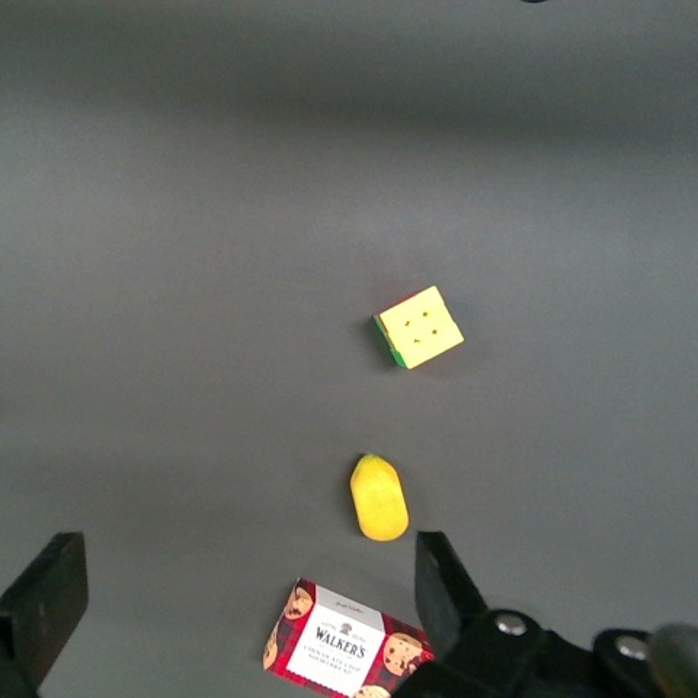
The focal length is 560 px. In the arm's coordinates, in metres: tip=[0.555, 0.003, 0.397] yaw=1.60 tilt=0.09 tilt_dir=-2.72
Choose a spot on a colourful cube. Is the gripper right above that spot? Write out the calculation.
Colourful cube: at (420, 330)
Spot straight below the gripper: (286, 384)
Offset right in the image ≈ 0.123 m
Offset up in the image ≈ 0.050 m
Image right, in the arm's axes = (cos(yaw), sin(yaw)) = (cos(1.60), sin(1.60)) = (-0.029, 1.000)
Image up, in the arm's axes = (-sin(yaw), cos(yaw)) = (-1.000, -0.029)
Move = offset right × image right + offset up × image up = 0.123 × (-0.029, 1.000) + 0.050 × (-1.000, -0.029) = (-0.054, 0.122) m
Target = tip + move = (0.555, 0.003) + (-0.054, 0.122) = (0.501, 0.125) m
Distance to move = √((-0.054)² + 0.122²) = 0.133 m
Lined up (within 0.02 m)? 0.133 ≥ 0.02, so no
